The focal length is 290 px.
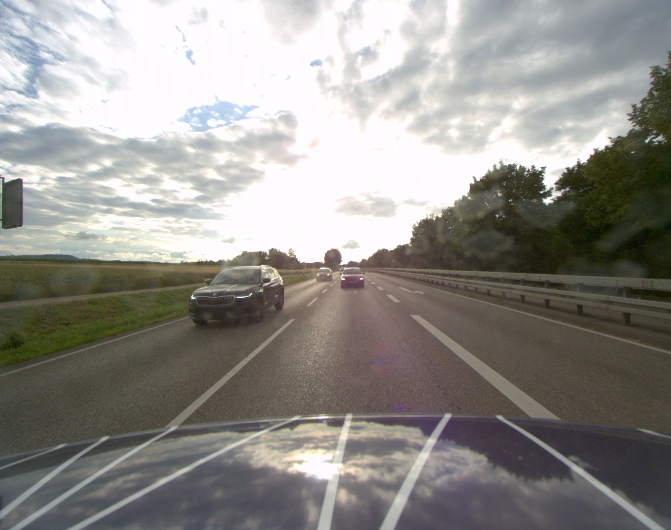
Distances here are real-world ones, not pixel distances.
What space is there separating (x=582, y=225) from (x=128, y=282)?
31.9 meters

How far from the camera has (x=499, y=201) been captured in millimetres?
30882

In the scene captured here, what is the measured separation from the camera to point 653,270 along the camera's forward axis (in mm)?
17112

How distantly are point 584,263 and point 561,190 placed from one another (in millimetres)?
6282

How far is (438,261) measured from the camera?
61708 mm

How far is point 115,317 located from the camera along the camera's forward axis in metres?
11.7

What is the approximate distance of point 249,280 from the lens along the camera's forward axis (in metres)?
11.1

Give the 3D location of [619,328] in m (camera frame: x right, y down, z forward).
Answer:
(6.74, 1.49, 6.53)

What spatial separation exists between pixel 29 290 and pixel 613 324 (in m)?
21.8

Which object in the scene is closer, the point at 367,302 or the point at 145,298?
the point at 367,302

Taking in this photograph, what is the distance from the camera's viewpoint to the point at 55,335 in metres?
8.82

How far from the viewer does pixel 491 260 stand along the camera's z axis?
3834 cm

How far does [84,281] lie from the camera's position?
17.9 metres

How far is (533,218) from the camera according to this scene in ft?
94.9

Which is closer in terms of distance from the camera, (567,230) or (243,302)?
(243,302)

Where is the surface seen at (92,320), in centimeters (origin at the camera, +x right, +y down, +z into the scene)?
(-861, 199, 1091)

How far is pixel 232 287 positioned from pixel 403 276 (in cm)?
2794

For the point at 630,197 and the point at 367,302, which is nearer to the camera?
the point at 367,302

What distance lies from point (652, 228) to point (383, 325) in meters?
17.2

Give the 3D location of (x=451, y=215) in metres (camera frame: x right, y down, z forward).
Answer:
(19.55, -8.15, 47.59)

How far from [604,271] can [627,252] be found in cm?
222

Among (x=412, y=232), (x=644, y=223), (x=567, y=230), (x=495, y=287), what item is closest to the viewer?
(x=495, y=287)

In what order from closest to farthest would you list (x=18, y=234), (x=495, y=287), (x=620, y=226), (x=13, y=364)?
(x=13, y=364) → (x=18, y=234) → (x=495, y=287) → (x=620, y=226)
